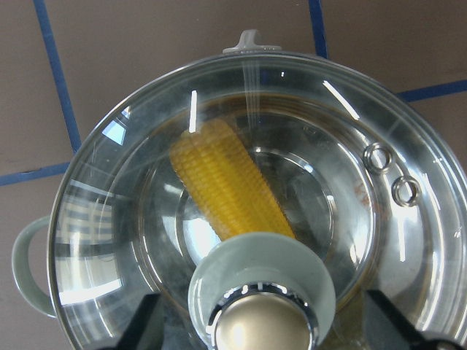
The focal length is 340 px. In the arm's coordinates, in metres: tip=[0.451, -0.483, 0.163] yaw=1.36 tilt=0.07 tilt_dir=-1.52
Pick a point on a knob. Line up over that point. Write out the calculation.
Knob: pixel (262, 329)
Spot straight below the gripper: (260, 299)
Error right in the picture ≈ 0.001 m
Error up in the picture ≈ 0.000 m
Picture right, in the arm's axes = (cos(yaw), sin(yaw)) = (cos(1.36), sin(1.36)) = (0.209, 0.978)
Picture up, in the arm's axes = (-sin(yaw), cos(yaw)) = (-0.978, 0.209)
Move = error right × picture right + error up × picture up = 0.001 × (0.209, 0.978) + 0.000 × (-0.978, 0.209) = (0.000, 0.001) m
Goal = tip + move = (0.451, -0.483) + (0.000, 0.001) = (0.451, -0.482) m
Distance to move = √(0.000² + 0.001²) = 0.001 m
Lined up to begin with (within 0.02 m)? 0.001 < 0.02, so yes
